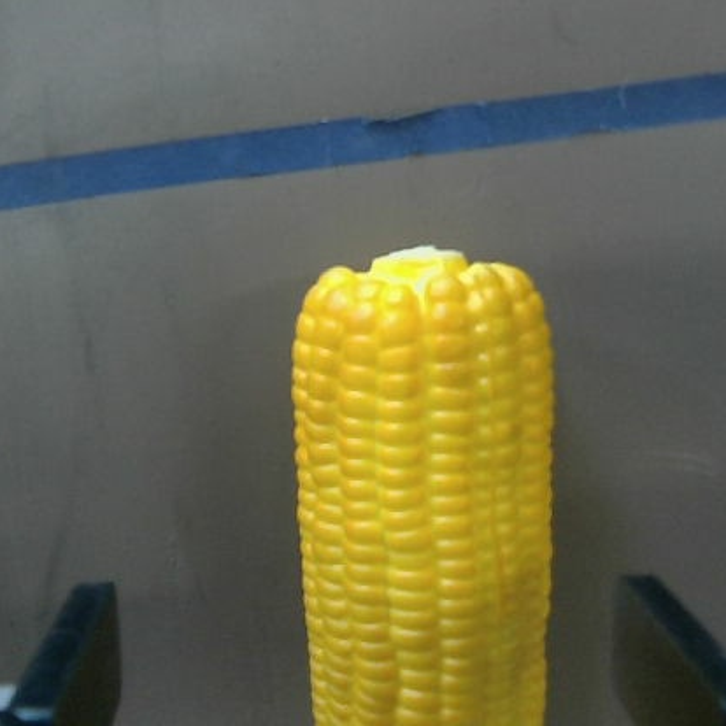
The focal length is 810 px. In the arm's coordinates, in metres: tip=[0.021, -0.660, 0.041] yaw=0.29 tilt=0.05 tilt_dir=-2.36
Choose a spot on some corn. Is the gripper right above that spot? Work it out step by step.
Corn: pixel (421, 374)
Going straight down, the gripper lands at: (358, 599)
Gap right in the image ~ 0.012 m
Gap up in the image ~ 0.047 m
Image right, in the arm's axes = (cos(yaw), sin(yaw)) = (cos(0.29), sin(0.29)) = (0.958, 0.286)
Image up, in the arm's axes = (-sin(yaw), cos(yaw)) = (-0.286, 0.958)
Move = gap right * image right + gap up * image up = 0.012 * (0.958, 0.286) + 0.047 * (-0.286, 0.958) = (-0.002, 0.048) m
New position = tip + move = (0.021, -0.660) + (-0.002, 0.048) = (0.019, -0.612) m
Distance to move = sqrt((-0.002)**2 + 0.048**2) = 0.048 m
Lined up (within 0.02 m)? 0.048 >= 0.02, so no
